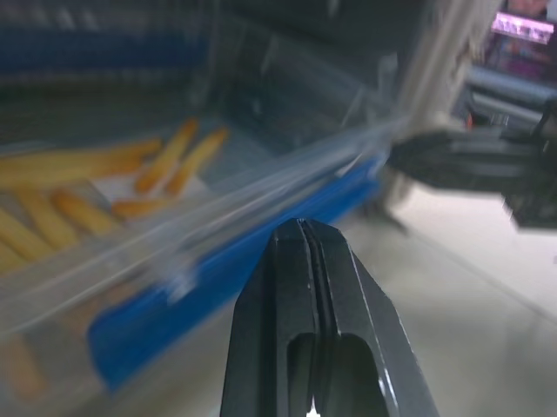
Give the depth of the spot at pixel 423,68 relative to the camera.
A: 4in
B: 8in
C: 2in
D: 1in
B

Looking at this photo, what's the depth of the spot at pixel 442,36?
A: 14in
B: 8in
B

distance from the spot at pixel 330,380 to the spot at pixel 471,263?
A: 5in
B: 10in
B

